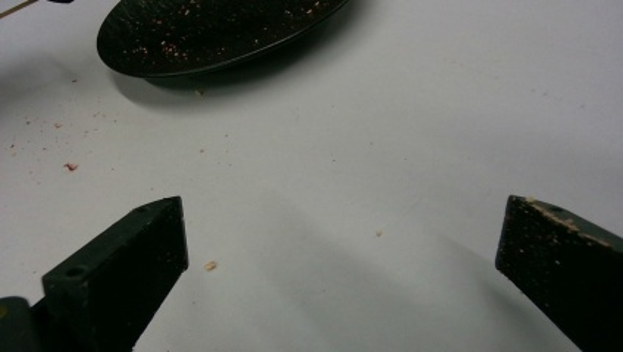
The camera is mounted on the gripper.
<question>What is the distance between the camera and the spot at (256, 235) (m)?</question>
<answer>Around 0.134 m</answer>
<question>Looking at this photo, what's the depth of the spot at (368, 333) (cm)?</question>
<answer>Around 10.3 cm</answer>
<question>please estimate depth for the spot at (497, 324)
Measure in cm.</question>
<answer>Around 9.7 cm</answer>
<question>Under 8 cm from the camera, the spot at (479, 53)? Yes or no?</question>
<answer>No</answer>
